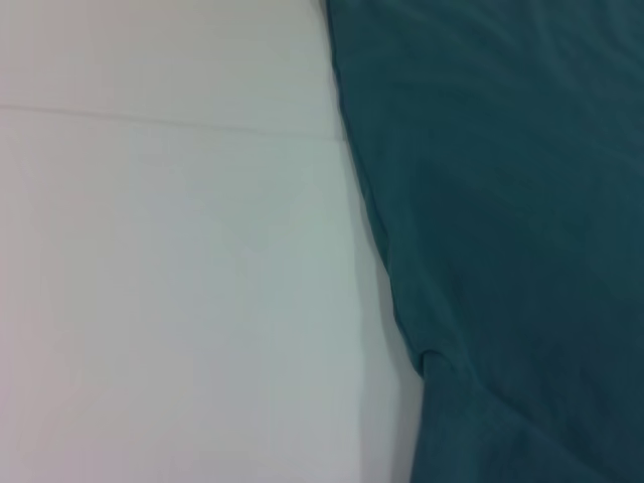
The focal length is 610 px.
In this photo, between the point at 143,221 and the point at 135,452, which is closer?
the point at 135,452

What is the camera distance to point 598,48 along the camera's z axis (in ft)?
1.292

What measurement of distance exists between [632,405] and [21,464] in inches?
8.37

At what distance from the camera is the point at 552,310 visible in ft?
0.837

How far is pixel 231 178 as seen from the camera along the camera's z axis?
27.1 centimetres

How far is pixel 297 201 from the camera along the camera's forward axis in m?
0.269

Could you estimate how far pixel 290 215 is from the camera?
0.264 metres

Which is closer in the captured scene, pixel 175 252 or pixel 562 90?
pixel 175 252

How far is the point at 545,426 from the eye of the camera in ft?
0.723

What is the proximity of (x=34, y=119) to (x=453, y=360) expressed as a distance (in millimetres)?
204

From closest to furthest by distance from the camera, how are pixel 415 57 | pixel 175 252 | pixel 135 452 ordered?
pixel 135 452
pixel 175 252
pixel 415 57

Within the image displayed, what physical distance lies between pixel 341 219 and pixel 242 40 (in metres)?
0.129

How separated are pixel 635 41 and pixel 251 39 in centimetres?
25.8

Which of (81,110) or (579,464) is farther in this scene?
(81,110)

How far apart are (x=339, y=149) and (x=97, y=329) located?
140 millimetres

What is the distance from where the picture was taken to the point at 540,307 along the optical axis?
0.255m

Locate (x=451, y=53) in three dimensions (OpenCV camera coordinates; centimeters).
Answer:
(7.8, -11.0, 35.6)

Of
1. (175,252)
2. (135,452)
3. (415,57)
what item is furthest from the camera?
(415,57)

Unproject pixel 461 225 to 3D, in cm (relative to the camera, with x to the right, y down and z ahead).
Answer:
(6.6, -0.8, 27.5)

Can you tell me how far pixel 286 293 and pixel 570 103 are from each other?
0.705 feet

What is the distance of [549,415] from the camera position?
0.224 metres

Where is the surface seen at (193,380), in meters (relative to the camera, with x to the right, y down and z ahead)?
(-0.042, 0.047, 0.211)

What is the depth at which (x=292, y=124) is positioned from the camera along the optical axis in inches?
11.81
